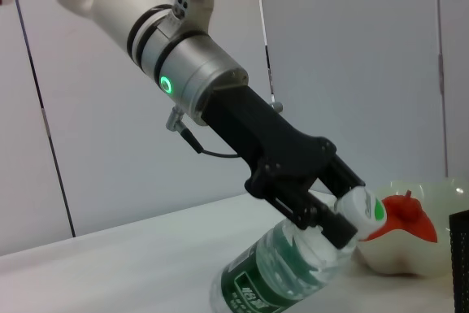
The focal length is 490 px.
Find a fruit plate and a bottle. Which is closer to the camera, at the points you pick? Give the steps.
Fruit plate: pixel (398, 252), depth: about 45.9 cm
Bottle: pixel (291, 263), depth: about 35.0 cm
Compare the depths: 35.0 < 45.9
Closer: bottle
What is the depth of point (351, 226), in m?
0.318
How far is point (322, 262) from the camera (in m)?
0.339
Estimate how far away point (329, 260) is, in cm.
33.8
